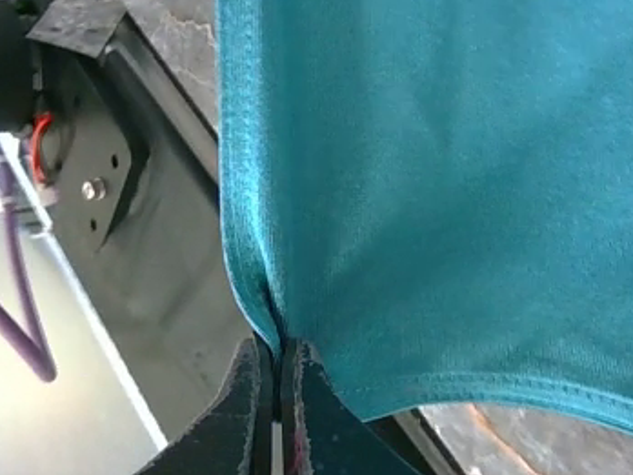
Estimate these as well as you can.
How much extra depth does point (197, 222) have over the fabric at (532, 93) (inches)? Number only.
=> 4.6
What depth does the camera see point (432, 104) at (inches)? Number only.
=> 6.8
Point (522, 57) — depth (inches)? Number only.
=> 6.5
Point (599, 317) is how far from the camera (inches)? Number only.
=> 6.4
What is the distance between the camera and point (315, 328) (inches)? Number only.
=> 6.4
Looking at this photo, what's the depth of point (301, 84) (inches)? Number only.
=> 6.4
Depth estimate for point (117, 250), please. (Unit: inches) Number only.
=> 12.9
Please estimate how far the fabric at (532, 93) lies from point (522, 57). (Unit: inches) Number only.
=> 0.3
